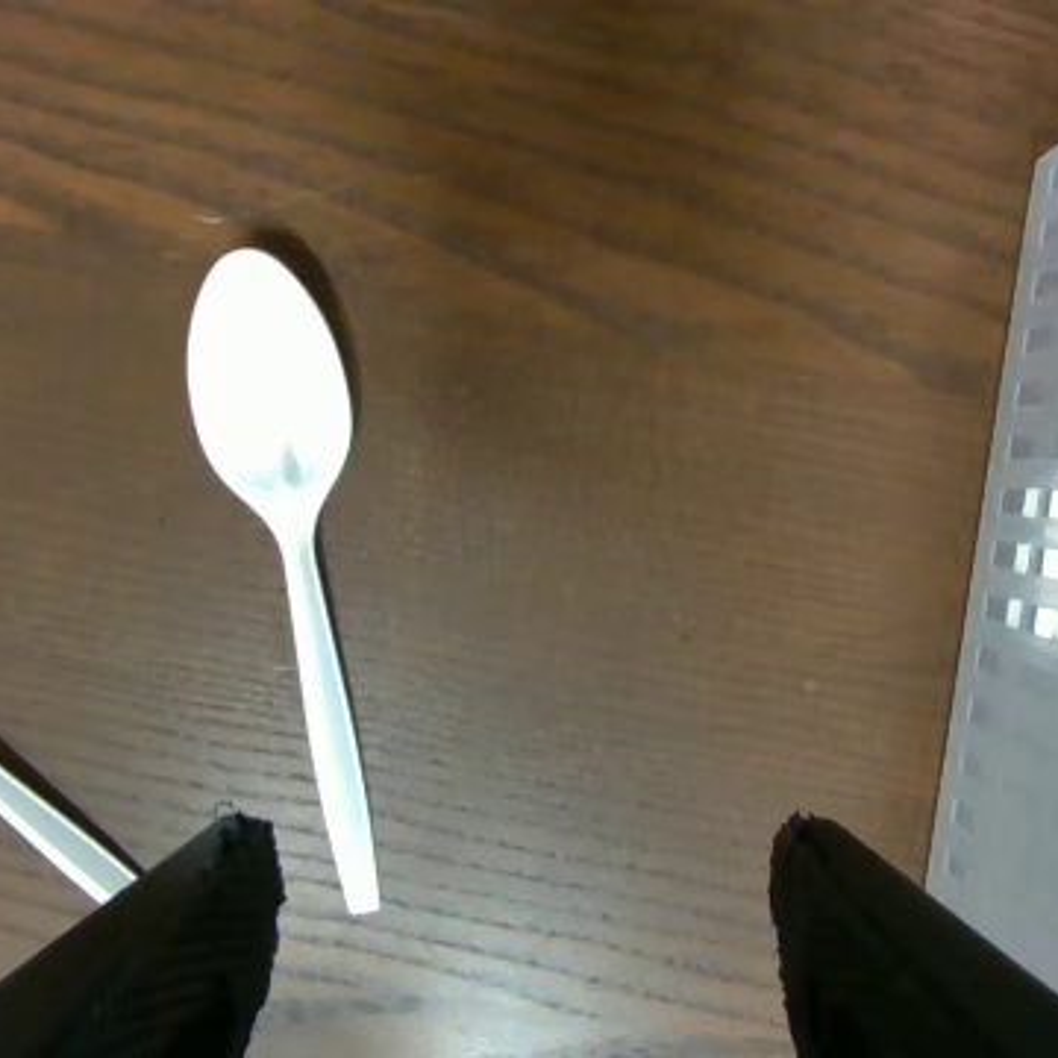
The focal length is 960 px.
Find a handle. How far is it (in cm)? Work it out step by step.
Location: (315, 650)
Edge pixels: (295, 536), (363, 912)
Size in pixels = √((363 − 295)² + (912 − 536)²) = 382 px
Real size ≈ 10.0 cm
Distance = focal length × real size ÷ size in pixels = 960 × 10.0 ÷ 382 = 25.1 cm
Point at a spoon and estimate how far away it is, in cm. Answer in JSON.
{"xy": [268, 398], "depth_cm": 23.2}
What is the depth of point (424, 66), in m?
0.235
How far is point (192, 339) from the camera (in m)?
0.231
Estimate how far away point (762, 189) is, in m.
0.243
